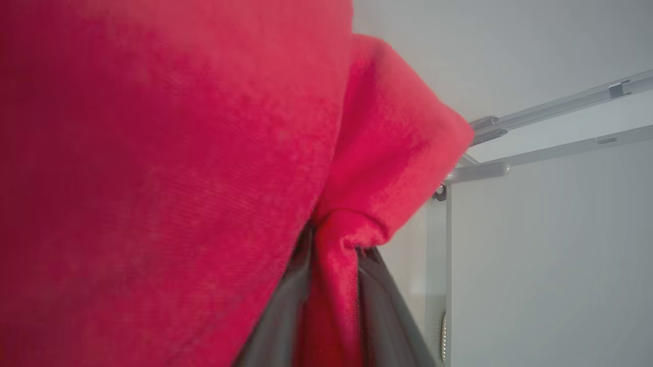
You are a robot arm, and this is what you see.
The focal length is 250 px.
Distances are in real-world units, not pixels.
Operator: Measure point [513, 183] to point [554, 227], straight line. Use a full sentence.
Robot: The distance of point [513, 183] from point [554, 227] is about 15 centimeters.
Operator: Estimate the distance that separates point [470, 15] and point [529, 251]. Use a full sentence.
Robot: distance from point [470, 15] to point [529, 251] is roughly 57 centimeters
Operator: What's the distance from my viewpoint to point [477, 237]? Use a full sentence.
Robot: Seen from the camera, point [477, 237] lies at a depth of 72 centimeters.
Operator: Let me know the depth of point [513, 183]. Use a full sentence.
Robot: The depth of point [513, 183] is 70 centimeters.
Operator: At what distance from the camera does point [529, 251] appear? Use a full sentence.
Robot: The camera sees point [529, 251] at a depth of 62 centimeters.
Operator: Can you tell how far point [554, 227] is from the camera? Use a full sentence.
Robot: The distance from the camera to point [554, 227] is 60 centimeters.
